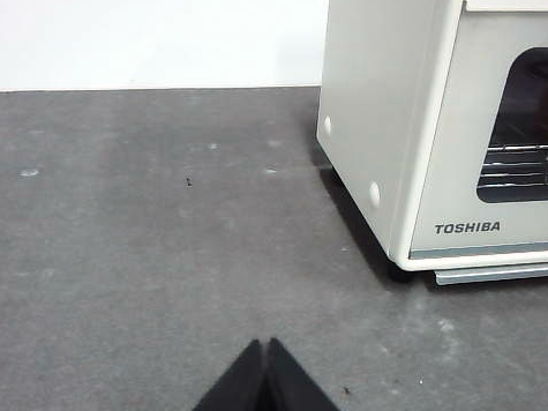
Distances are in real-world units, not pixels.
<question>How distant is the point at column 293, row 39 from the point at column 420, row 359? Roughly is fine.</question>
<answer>21 in</answer>
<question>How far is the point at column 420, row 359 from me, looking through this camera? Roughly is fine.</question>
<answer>12 in</answer>
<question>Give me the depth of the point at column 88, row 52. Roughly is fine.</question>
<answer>27 in</answer>
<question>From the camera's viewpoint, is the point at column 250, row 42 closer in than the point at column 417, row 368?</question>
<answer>no</answer>
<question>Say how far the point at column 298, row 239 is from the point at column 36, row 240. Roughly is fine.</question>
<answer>8 in</answer>
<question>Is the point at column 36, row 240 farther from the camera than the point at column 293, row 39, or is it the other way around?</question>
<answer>the point at column 293, row 39</answer>
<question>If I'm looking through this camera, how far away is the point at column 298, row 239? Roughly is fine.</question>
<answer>16 in</answer>
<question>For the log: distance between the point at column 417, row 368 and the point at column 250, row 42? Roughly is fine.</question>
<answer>21 in</answer>
